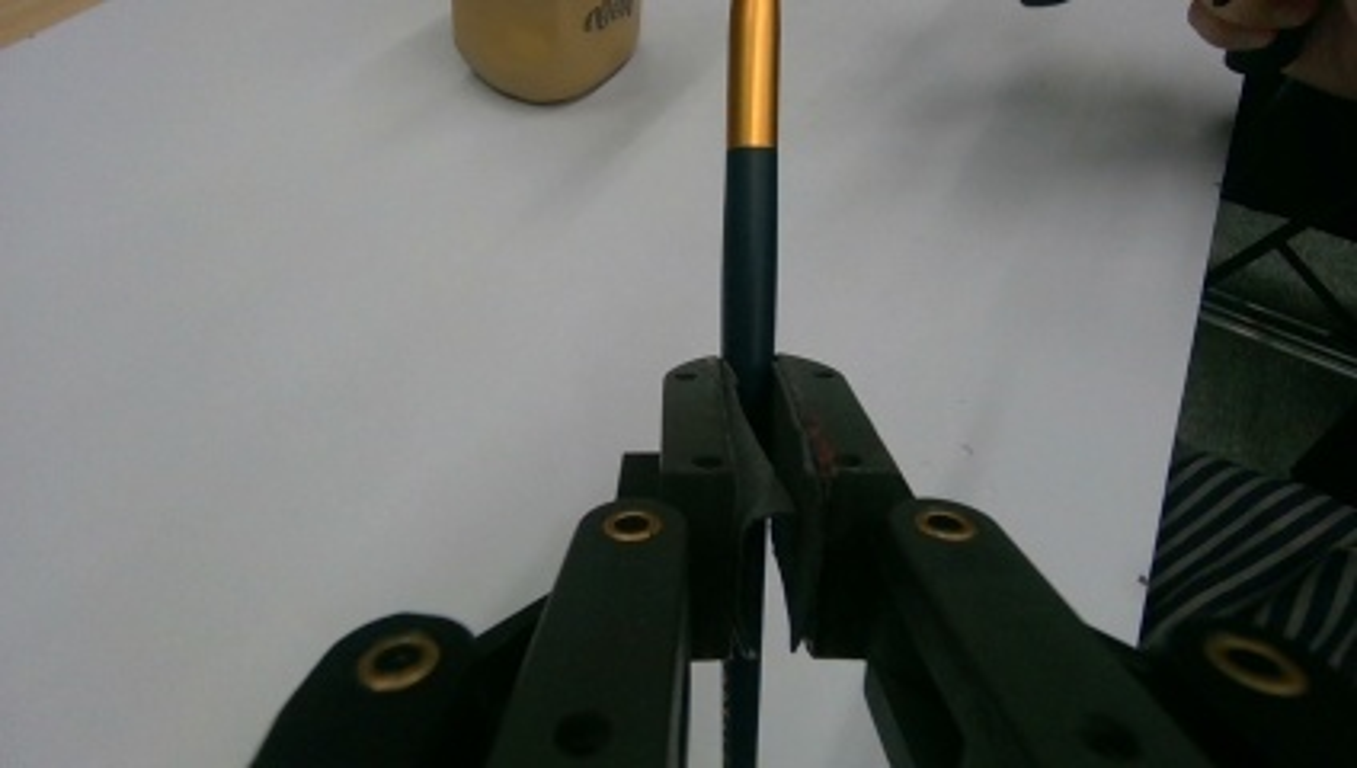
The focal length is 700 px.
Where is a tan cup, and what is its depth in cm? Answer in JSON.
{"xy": [545, 49], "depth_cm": 28.0}
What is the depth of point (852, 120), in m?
0.310
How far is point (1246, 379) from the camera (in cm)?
98.8
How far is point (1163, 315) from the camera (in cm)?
25.2
